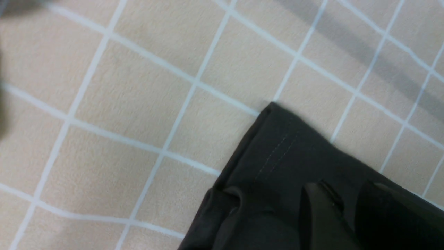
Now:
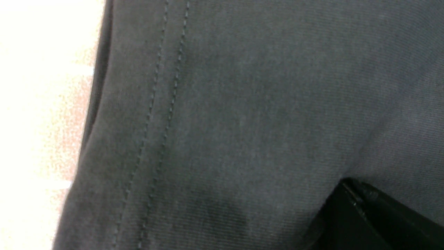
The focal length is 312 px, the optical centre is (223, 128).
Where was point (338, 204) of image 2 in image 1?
on the gripper
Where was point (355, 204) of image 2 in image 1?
on the gripper
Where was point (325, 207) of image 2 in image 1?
on the gripper
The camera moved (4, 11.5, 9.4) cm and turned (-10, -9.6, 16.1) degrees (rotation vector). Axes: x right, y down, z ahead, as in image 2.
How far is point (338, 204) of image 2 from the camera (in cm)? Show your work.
In image 1: it moves with the camera, so can't triangulate
Depth ≈ 9.7 cm
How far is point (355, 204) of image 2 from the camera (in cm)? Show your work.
In image 1: it moves with the camera, so can't triangulate
Depth ≈ 9.2 cm
